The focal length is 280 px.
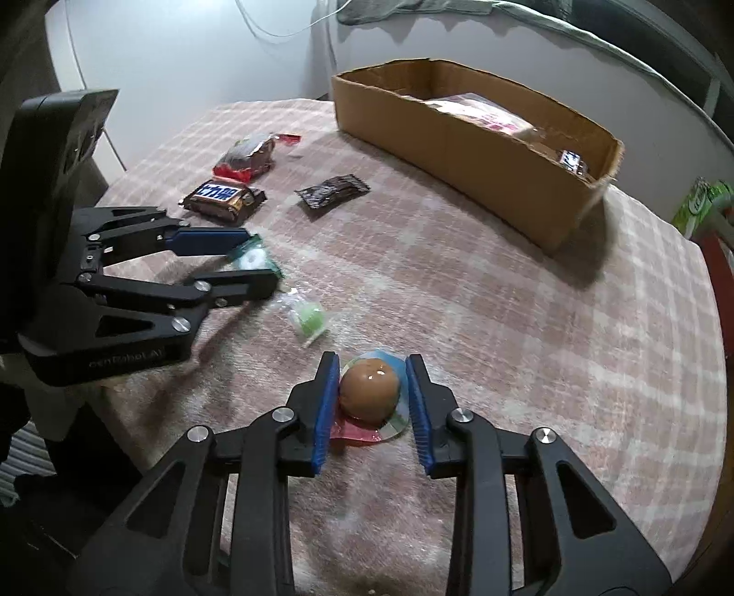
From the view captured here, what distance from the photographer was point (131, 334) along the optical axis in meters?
0.077

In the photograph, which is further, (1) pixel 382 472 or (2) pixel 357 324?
(2) pixel 357 324

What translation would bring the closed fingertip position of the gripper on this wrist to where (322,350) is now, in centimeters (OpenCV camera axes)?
(-2.4, -0.6, 1.0)

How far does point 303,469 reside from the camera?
0.207 ft

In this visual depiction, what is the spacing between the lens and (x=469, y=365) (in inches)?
5.11

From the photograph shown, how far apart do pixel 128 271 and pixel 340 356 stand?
203mm

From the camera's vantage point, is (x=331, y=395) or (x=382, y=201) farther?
(x=382, y=201)

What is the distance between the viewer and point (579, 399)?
4.38 inches

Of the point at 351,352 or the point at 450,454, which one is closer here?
the point at 450,454

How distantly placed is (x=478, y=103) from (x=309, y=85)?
62.3cm

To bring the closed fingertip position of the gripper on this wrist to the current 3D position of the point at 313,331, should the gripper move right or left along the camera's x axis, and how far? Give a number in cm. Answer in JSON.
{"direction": "left", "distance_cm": 3.0}

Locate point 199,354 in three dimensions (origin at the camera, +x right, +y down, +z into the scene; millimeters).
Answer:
(-97, 37, 139)

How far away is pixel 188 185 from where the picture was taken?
0.239 metres

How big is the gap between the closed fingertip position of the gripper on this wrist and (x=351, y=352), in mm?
14

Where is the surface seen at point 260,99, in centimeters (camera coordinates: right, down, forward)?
(-25.1, -44.5, 51.8)

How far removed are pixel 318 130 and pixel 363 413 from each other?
0.289 meters

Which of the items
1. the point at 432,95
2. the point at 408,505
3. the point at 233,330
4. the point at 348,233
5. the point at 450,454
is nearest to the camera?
the point at 450,454

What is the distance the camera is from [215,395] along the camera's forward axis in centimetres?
12.6

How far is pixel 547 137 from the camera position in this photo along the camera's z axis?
23.2cm

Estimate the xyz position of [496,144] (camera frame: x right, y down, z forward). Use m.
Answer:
(0.078, -0.089, 0.144)

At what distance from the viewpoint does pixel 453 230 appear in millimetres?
182

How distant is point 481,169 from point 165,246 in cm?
20.9

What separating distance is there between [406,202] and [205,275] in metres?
0.144

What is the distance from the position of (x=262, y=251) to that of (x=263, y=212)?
0.051m

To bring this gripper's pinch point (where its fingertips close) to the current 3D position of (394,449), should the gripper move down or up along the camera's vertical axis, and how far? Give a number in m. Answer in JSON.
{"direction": "down", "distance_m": 0.034}

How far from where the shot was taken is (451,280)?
160 millimetres

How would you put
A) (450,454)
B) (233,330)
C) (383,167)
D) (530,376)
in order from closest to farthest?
(450,454)
(530,376)
(233,330)
(383,167)
